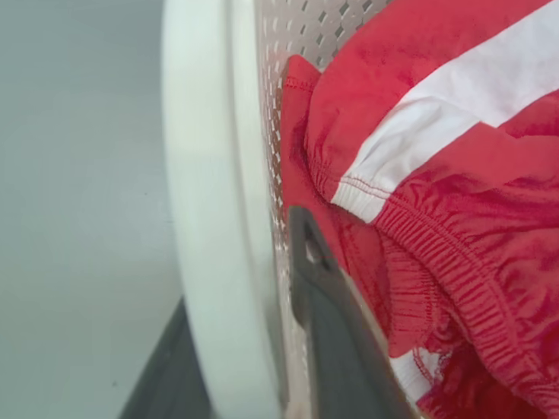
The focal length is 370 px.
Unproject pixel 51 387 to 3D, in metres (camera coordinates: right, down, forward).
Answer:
(-0.144, 0.113, 0.226)

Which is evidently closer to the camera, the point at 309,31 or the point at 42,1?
the point at 309,31

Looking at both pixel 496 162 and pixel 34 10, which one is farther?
pixel 34 10

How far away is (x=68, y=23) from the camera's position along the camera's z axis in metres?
0.22

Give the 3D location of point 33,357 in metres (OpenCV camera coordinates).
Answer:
(-0.155, 0.094, 0.226)

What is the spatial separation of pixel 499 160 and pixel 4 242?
0.899 feet

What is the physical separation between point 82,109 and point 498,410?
266 mm

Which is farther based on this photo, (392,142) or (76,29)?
(76,29)

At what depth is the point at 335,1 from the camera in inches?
6.57

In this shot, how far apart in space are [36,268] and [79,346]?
0.06 meters

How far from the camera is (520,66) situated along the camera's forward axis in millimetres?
164

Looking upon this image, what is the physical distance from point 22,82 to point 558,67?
0.29 metres

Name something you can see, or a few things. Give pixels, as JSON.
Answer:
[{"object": "white bar", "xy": [204, 143]}]

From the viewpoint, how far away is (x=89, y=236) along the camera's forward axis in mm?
228

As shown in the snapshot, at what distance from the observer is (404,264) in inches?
6.50

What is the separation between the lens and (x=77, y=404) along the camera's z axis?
8.94 inches

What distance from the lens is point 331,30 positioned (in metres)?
0.18

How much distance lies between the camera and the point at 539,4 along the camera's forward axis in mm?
153
